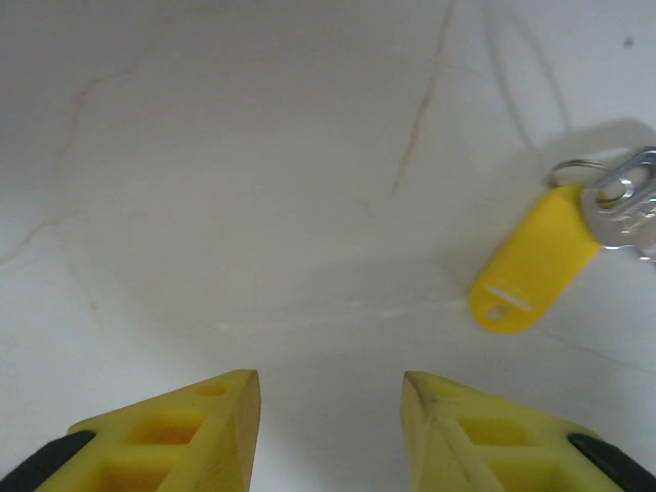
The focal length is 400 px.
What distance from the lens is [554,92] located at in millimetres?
101

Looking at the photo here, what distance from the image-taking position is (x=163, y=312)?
0.489 ft

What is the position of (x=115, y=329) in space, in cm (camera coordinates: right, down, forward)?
(-8.2, 3.3, 15.7)

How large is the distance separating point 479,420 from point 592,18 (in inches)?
3.72

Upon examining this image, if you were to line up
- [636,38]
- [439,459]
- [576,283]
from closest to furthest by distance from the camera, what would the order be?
[439,459] < [636,38] < [576,283]

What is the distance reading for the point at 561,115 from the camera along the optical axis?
0.102 meters

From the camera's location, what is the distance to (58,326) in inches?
6.39

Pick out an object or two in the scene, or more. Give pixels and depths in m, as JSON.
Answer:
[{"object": "marble table", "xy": [257, 154], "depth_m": 0.121}]

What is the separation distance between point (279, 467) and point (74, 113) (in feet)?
0.498

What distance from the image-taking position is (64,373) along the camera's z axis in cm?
17.1

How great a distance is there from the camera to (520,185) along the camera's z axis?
0.109 m

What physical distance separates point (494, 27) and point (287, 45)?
0.053 m

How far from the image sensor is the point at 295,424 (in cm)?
15.5

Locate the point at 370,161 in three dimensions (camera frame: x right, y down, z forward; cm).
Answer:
(1.3, -2.4, 11.5)

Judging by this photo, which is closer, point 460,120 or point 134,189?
point 460,120

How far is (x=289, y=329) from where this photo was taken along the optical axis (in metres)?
0.140

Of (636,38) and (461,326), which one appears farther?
(461,326)
